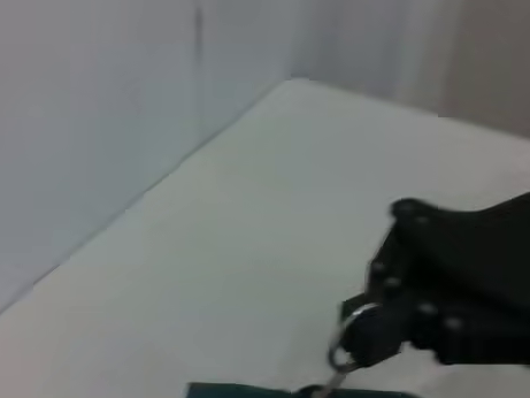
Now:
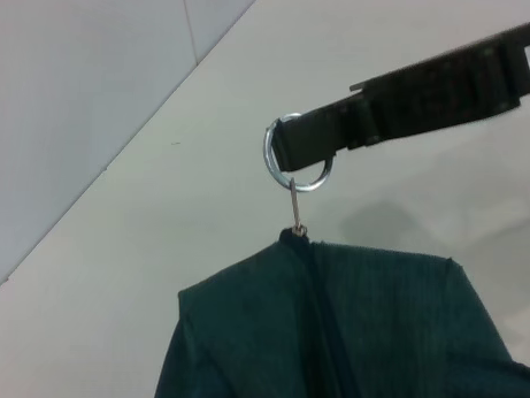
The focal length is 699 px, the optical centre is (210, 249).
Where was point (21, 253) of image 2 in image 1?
[11, 292]
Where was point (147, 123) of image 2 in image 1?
[145, 193]
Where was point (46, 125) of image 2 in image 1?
[61, 181]
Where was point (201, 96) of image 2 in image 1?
[198, 177]
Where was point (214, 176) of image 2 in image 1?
[200, 253]
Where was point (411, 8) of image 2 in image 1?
[393, 137]
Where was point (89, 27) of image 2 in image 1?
[116, 102]
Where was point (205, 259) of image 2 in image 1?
[183, 328]
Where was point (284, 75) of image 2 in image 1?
[275, 174]
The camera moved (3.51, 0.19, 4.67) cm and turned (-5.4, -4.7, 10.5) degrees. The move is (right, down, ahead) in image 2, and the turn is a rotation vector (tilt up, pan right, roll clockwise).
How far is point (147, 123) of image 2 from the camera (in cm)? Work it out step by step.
Same point in image 1: (145, 193)
Lens distortion: small
Without the rotation = (145, 193) rotated by (5.4, 4.7, -10.5) degrees = (187, 134)
Shift in x = 187 − 147 = 40 px
Pixels from centre = 187 − 210 = -23 px
Depth = (focal length × move right − pixels from centre × move ahead) / shift = (699 × 3.51 − (-23) × 4.67) / 40 = (2453.49 − (-107.41)) / 40 = 2560.9 / 40 = 64.0 cm
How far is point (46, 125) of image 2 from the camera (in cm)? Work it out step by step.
Same point in image 1: (61, 181)
Lens distortion: small
Without the rotation = (61, 181) rotated by (5.4, 4.7, -10.5) degrees = (103, 139)
Shift in x = 103 − 46 = 57 px
Pixels from centre = 103 − 210 = -107 px
Depth = (focal length × move right − pixels from centre × move ahead) / shift = (699 × 3.51 − (-107) × 4.67) / 57 = (2453.49 − (-499.69)) / 57 = 2953.18 / 57 = 51.8 cm
